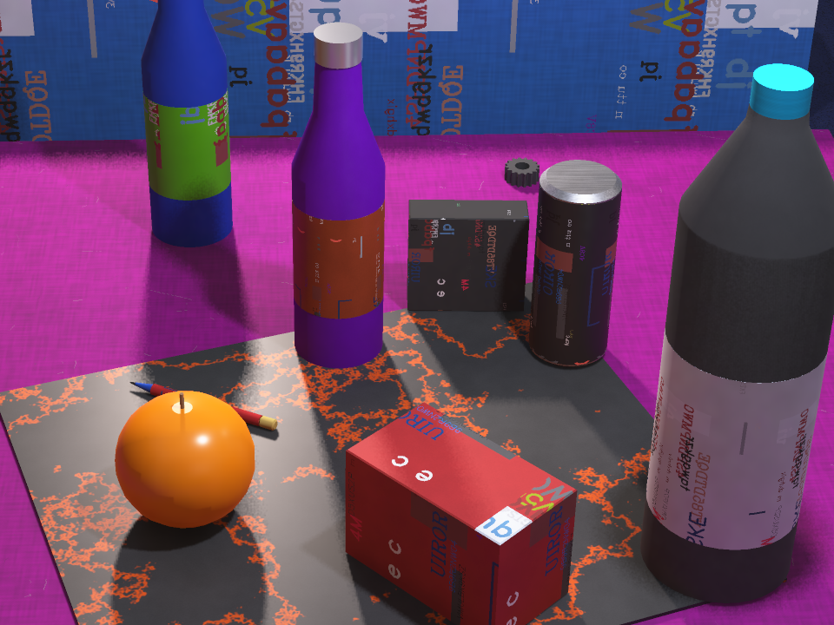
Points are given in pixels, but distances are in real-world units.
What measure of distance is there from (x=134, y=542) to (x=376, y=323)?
9.43 inches

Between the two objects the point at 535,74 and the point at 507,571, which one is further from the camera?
the point at 535,74

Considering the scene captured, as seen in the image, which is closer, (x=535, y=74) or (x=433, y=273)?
(x=433, y=273)

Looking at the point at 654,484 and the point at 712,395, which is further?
the point at 654,484

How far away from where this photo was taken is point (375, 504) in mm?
1063

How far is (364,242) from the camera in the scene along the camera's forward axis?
121.1 cm

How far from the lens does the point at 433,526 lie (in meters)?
1.033

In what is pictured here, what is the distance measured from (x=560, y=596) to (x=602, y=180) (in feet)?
0.925

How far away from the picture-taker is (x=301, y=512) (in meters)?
1.134

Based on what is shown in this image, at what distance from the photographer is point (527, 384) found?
124.8cm

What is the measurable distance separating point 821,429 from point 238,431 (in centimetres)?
38.4

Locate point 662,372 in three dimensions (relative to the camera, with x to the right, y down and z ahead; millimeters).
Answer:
(135, 33, 1036)

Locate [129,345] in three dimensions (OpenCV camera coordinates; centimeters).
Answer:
(-19.5, 2.3, 128.0)

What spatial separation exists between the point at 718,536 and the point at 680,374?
0.335 ft

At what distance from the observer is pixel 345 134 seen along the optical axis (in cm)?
117.4

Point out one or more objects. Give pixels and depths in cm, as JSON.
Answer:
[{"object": "box", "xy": [466, 255], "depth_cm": 129.3}, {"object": "gear", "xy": [521, 172], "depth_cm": 146.6}]

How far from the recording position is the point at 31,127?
1.636 meters

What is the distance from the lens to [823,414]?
1232 mm
